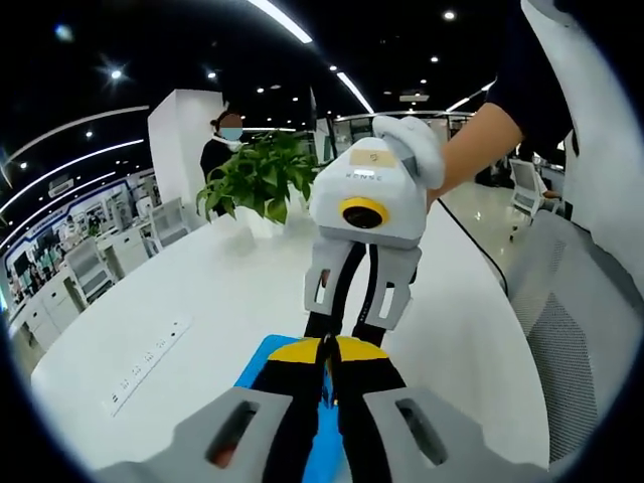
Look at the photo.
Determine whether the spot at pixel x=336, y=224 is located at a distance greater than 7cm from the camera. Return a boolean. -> True
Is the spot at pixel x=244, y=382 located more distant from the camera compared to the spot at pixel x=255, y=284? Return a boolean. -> False
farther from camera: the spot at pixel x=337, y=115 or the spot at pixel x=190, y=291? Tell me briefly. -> The more distant is the spot at pixel x=337, y=115.
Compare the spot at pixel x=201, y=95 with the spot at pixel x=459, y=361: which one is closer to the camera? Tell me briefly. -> The spot at pixel x=459, y=361, I think.
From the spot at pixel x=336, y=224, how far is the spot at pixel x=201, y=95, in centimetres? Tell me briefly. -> Estimated: 391.1cm.
